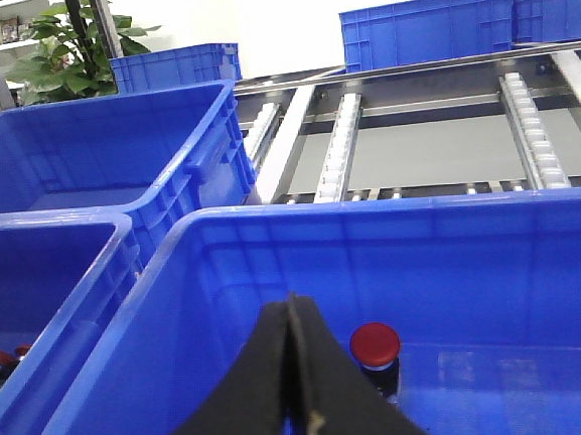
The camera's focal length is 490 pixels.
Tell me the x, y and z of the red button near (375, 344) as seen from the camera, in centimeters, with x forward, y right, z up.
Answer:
(38.6, 7.5, -11.1)
